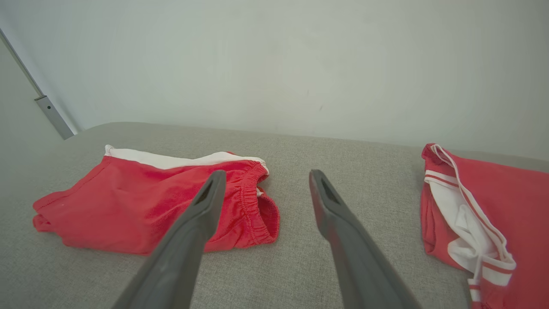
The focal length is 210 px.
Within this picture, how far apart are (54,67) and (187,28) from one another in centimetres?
62.9

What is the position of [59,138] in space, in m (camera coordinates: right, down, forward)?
(-0.888, -0.066, 0.832)

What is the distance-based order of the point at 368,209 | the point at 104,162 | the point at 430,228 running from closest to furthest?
1. the point at 430,228
2. the point at 368,209
3. the point at 104,162

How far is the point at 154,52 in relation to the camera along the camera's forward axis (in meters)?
0.553

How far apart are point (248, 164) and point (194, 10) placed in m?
0.419

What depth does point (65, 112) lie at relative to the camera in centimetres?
84.2

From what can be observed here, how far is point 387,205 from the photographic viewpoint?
240mm

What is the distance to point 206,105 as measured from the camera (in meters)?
0.601

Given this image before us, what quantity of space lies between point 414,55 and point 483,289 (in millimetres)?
388

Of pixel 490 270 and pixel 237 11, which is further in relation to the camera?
pixel 237 11

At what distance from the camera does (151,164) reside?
0.308 m

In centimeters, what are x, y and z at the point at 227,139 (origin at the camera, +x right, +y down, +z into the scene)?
(-8.7, -2.7, 40.0)

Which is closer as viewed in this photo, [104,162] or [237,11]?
[104,162]

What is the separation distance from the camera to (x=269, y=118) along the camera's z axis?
56.2 cm

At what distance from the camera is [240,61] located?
496mm

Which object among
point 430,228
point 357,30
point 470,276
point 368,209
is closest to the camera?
point 470,276

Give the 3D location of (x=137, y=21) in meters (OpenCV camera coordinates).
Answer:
(-0.345, -0.337, 0.515)

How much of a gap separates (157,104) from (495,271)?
2.557 feet

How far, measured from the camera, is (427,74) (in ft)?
1.294

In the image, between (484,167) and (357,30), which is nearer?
(484,167)

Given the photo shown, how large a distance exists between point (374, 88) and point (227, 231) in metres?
0.413

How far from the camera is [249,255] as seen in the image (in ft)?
0.675

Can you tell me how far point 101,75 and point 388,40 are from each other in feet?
2.712
